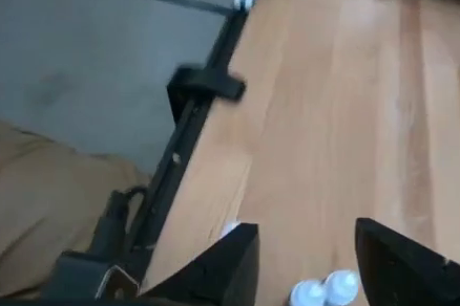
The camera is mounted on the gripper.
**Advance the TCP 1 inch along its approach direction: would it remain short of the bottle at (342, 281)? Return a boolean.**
true

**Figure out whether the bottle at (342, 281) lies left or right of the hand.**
right

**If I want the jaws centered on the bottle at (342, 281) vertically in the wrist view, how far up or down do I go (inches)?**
down: 2.3 inches

